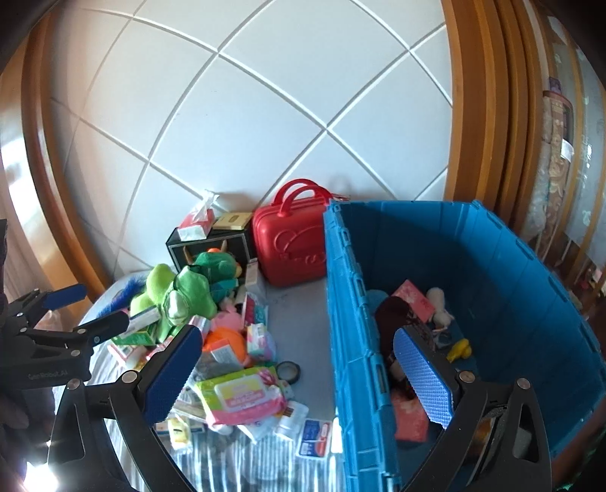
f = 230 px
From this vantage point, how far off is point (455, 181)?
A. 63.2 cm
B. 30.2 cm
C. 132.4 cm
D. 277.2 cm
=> A. 63.2 cm
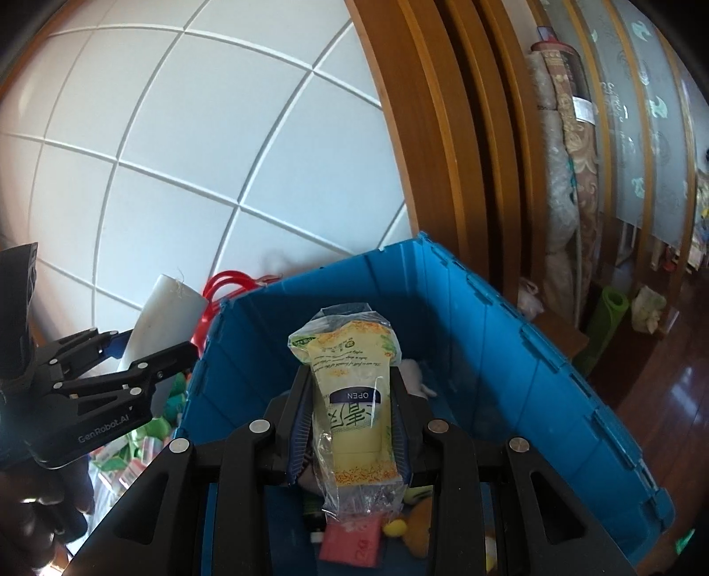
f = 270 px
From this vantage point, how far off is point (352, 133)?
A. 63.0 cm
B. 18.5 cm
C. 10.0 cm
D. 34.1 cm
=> A. 63.0 cm
